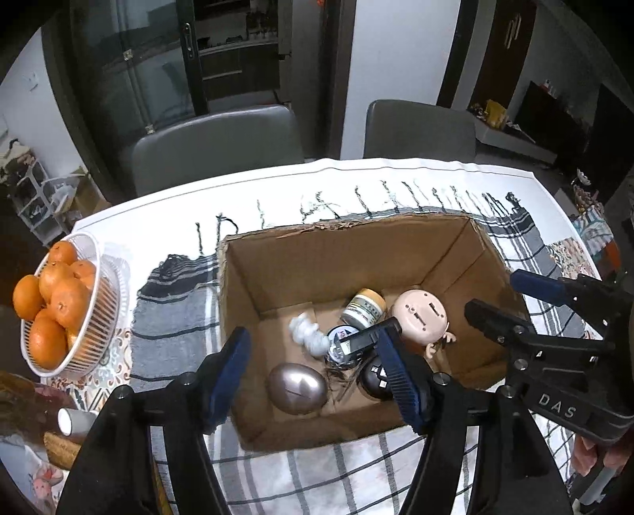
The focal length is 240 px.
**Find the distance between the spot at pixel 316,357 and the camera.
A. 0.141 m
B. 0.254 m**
B. 0.254 m

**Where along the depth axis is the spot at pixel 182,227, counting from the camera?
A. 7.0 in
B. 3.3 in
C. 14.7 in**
C. 14.7 in

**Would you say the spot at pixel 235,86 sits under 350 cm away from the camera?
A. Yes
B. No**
A. Yes

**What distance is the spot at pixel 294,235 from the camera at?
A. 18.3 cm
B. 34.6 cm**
A. 18.3 cm

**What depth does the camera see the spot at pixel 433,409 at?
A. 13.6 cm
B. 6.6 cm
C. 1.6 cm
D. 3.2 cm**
B. 6.6 cm

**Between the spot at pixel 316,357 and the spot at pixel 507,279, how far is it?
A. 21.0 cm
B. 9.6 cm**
A. 21.0 cm

